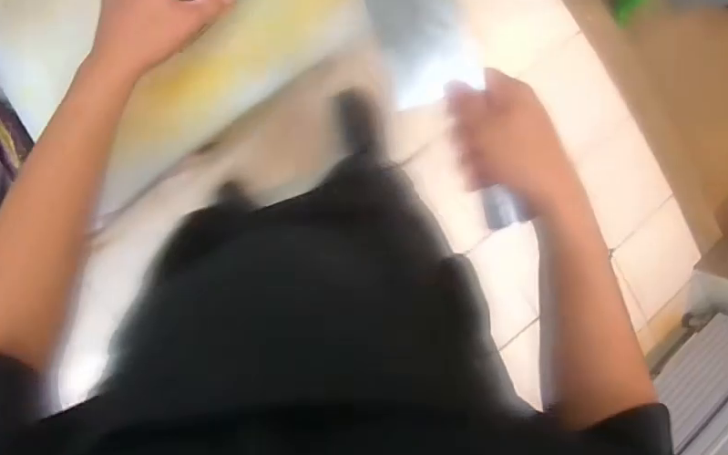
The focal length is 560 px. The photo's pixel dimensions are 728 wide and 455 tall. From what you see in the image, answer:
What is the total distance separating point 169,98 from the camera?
1.588ft

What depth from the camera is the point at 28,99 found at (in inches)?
18.45

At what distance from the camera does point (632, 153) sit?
1.557 m

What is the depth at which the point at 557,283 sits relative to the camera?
380mm

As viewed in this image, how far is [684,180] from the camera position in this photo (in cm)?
167.3

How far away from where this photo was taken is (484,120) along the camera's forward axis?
0.397m

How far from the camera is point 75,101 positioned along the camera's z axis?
1.193 feet

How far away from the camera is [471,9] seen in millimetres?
1367

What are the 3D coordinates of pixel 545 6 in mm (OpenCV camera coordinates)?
(510, -632, 1444)

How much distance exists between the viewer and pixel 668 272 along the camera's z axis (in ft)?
5.391
